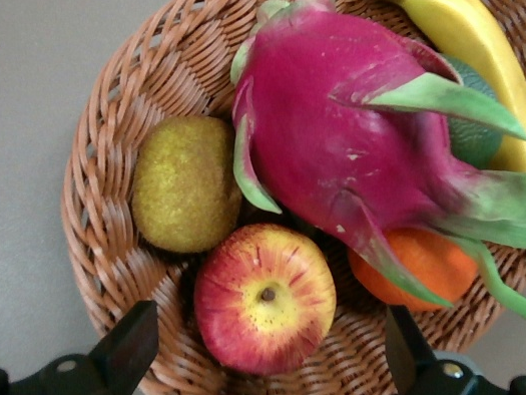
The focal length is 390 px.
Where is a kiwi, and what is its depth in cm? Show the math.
Location: (185, 183)
Endpoints: (186, 116), (186, 255)
Apparent size = 255 − 116 = 139 px
Actual size ≈ 6.5 cm
Depth = focal length × actual size / apparent size = 390 × 6.5 / 139 = 18.2 cm
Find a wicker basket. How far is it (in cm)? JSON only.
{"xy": [124, 266], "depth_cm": 17.1}
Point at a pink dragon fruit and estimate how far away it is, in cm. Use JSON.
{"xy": [344, 134], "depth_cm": 15.7}
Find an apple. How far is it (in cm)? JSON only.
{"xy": [266, 298], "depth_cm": 17.1}
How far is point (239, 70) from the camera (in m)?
0.20
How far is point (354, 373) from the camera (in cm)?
21.4
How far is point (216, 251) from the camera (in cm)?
17.8
